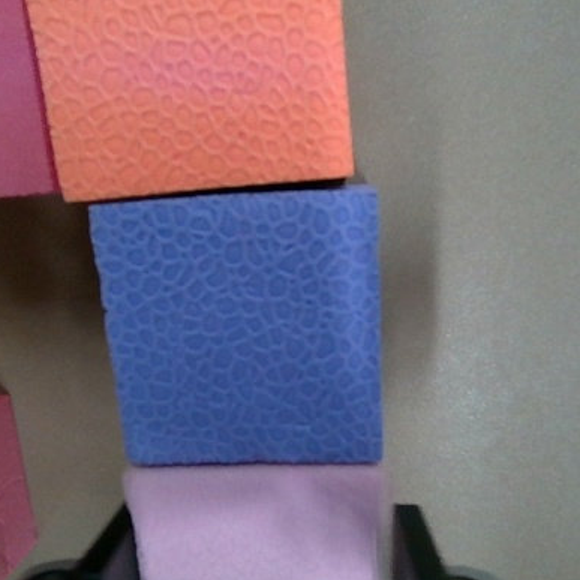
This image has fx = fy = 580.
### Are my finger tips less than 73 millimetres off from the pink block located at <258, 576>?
Yes.

